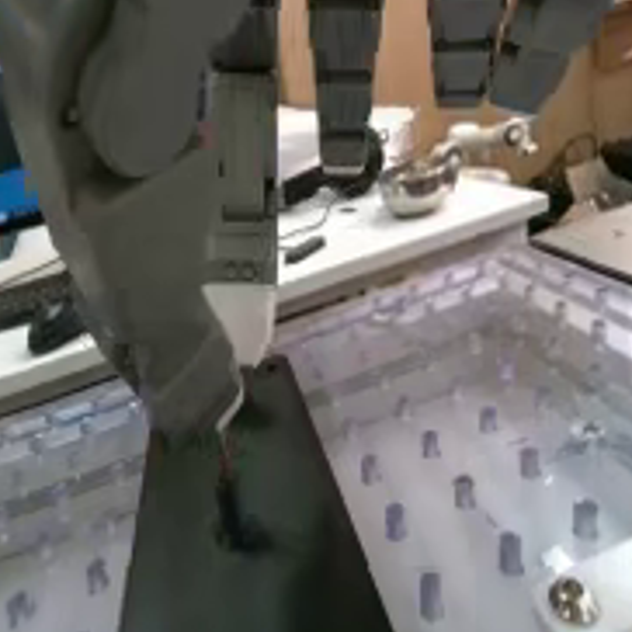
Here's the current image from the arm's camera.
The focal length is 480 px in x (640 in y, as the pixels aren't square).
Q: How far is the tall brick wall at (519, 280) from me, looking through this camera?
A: I don't see a tall brick wall.
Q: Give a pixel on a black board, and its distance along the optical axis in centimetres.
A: (310, 578), 13.1 cm
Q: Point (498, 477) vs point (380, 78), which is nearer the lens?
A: point (498, 477)
